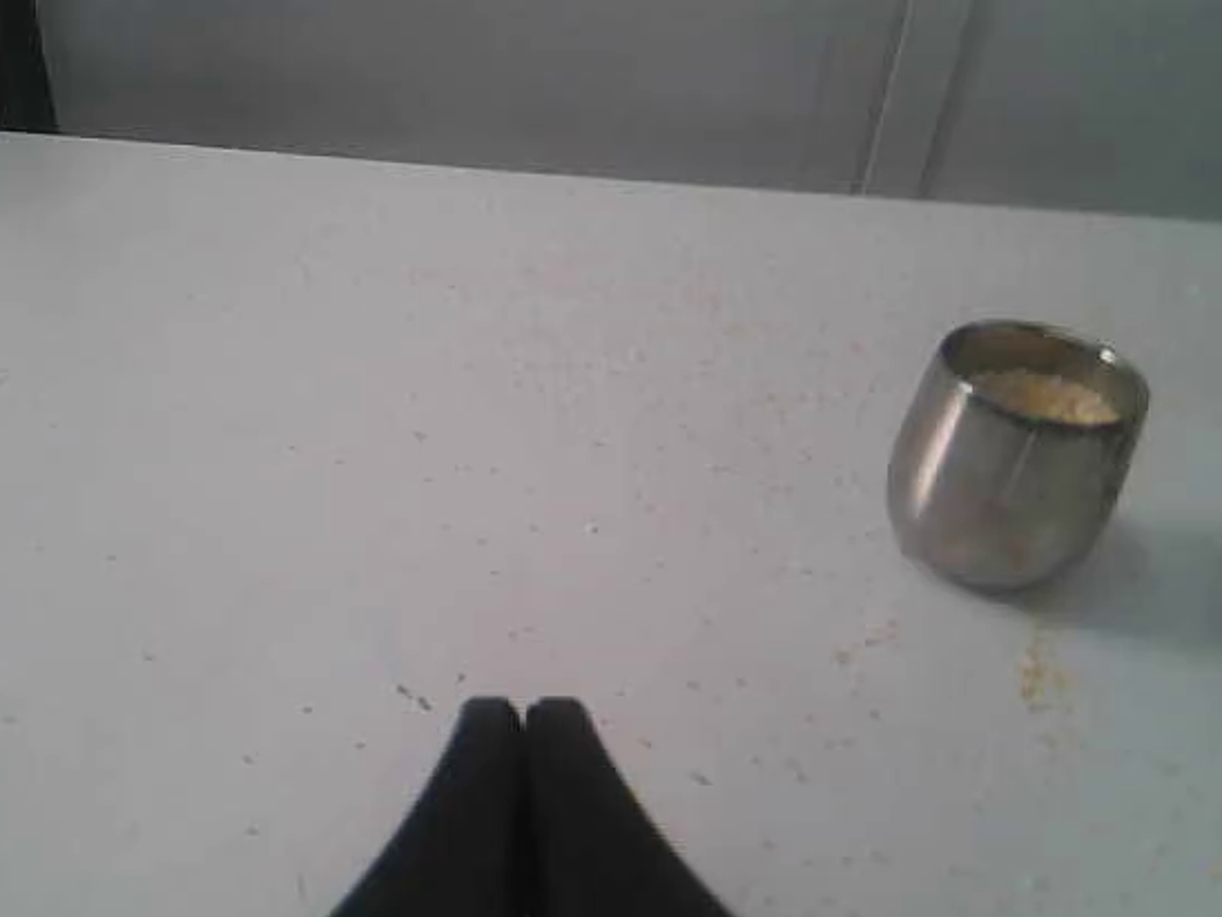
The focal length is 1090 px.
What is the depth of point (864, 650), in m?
0.362
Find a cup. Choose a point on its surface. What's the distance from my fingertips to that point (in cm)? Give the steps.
Where the fingertips would meet: at (520, 778), depth ≈ 12.0 cm
Cup: at (1015, 456), depth ≈ 35.4 cm
Forward = object depth − fingertip depth = 35.4 − 12.0 = 23.4 cm
Right of the fingertips ≈ 16.2 cm
Down from the fingertips ≈ -4.1 cm
Total distance = √(forward² + right² + down²) = √(23.4² + 16.2² + (-4.1)²) = 28.8 cm
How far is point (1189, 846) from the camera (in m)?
0.306
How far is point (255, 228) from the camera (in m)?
0.609
